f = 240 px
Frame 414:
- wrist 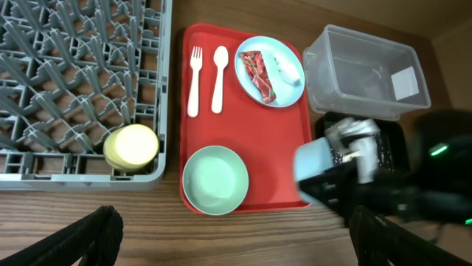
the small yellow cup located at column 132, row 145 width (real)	7.8 centimetres
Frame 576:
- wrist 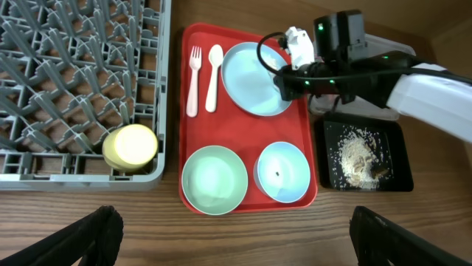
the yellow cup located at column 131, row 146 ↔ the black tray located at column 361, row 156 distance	54.3 centimetres
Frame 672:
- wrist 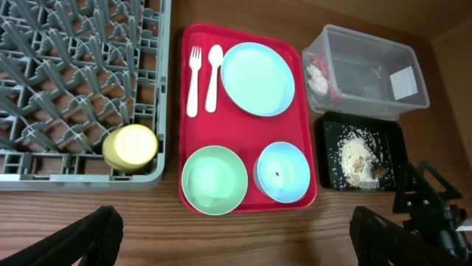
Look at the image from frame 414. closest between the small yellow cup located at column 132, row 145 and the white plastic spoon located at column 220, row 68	the small yellow cup
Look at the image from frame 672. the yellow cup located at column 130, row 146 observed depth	32.8 centimetres
